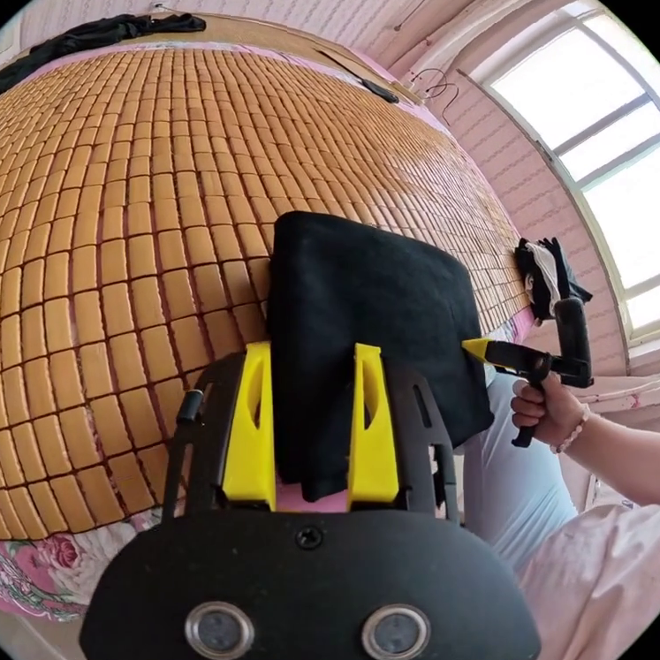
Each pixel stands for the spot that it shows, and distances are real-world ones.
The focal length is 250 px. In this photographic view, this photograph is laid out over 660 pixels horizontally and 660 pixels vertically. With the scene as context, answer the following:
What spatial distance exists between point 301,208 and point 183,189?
153 mm

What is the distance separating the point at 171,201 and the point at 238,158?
0.132 m

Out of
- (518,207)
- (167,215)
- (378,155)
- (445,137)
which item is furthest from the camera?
(518,207)

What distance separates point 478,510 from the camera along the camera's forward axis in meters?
0.342

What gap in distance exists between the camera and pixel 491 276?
583 mm

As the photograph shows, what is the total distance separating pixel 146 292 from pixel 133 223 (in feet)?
0.269

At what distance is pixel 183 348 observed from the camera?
186 mm

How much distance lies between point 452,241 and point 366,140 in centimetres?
31.8

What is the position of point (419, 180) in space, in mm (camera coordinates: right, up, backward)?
(233, 386, -555)

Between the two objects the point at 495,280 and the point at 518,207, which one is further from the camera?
the point at 518,207

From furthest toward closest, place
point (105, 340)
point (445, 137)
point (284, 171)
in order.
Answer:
point (445, 137), point (284, 171), point (105, 340)

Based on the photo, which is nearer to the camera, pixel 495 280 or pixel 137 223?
pixel 137 223

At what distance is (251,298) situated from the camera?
0.232 meters

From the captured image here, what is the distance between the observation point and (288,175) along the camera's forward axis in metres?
0.325

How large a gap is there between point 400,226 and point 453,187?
486mm

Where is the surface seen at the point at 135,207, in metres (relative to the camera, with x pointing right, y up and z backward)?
(-0.202, 0.133, -0.193)

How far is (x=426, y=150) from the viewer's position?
70.2cm

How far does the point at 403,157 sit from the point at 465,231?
256 mm

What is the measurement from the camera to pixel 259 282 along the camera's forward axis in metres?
0.242

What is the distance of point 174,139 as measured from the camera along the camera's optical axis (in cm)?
24.4

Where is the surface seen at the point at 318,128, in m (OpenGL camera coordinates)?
(-0.019, 0.420, -0.419)

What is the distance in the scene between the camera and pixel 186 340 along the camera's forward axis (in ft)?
0.622

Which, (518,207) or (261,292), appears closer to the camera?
(261,292)
